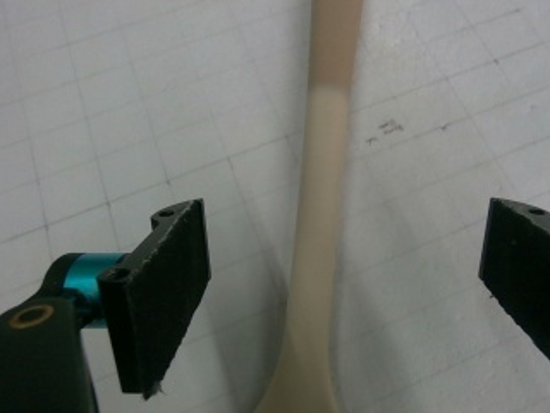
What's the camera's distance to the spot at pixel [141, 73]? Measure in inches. Its depth is about 6.3 inches.
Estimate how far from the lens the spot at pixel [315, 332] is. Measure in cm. Looks like 12.2 centimetres.
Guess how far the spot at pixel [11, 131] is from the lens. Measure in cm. 15.8 centimetres, roughly.
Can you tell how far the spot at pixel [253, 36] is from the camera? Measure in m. Looks like 0.162 metres.
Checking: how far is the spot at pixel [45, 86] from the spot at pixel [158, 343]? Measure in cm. About 14.1 centimetres.
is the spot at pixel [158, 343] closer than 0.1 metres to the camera yes
